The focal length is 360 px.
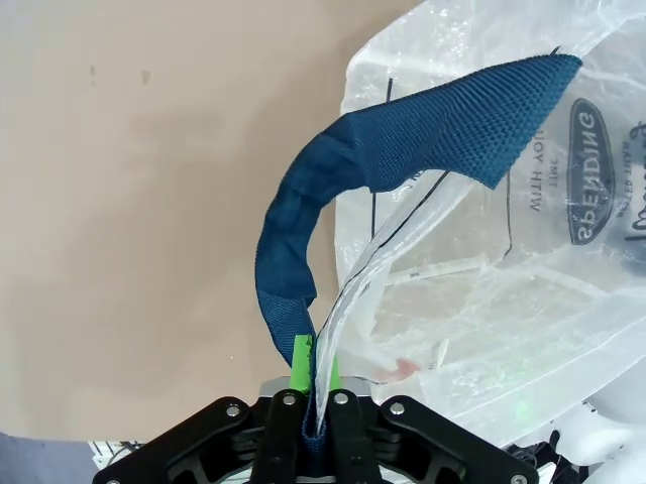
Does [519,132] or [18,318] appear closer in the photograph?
[519,132]

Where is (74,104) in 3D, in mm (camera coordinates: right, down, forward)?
(-265, -163, 287)

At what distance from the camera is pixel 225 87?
12.87 inches

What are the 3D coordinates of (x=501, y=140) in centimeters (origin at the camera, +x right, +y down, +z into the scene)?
(4.4, -3.1, 8.4)

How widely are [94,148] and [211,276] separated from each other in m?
0.188

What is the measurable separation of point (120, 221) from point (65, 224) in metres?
0.068

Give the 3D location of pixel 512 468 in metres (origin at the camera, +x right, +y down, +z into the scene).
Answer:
(0.042, 0.048, 0.068)

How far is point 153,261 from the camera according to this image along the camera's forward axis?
35.6 cm

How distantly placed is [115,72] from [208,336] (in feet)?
1.004

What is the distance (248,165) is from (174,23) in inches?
6.90

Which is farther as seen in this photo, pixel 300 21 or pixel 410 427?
pixel 300 21

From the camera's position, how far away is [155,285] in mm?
363

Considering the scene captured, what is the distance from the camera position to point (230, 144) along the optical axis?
1.132 ft

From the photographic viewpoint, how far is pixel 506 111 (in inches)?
3.21

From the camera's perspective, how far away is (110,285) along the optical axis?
35.0 centimetres

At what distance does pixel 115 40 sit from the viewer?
0.280 meters

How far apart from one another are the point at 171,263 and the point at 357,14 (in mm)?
336

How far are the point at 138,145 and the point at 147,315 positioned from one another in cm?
18.3

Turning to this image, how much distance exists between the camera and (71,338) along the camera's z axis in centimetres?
34.8

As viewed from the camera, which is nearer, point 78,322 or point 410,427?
point 410,427

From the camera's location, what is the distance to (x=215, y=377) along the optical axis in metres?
0.406
